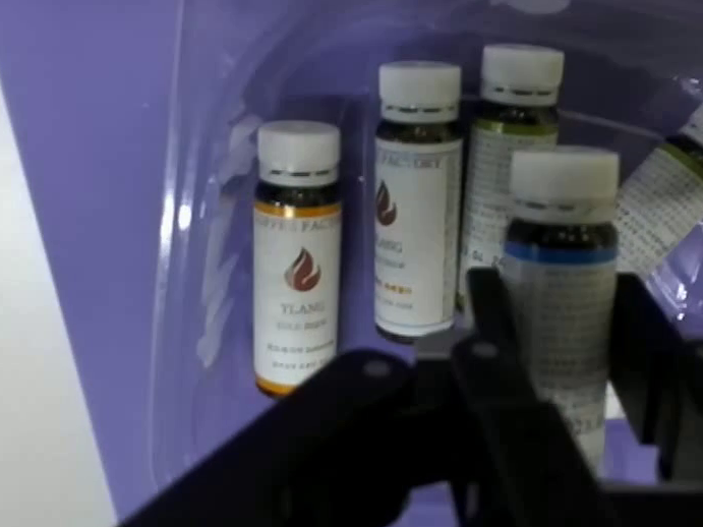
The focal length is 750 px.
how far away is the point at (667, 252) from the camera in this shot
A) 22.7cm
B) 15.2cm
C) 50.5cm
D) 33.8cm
A
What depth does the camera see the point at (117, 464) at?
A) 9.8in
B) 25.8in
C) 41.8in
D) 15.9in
A
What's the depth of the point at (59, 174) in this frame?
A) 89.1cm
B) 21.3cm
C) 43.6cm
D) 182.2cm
B
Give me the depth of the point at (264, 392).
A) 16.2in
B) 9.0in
B
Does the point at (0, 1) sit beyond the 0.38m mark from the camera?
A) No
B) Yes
A
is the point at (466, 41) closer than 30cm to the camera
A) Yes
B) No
A
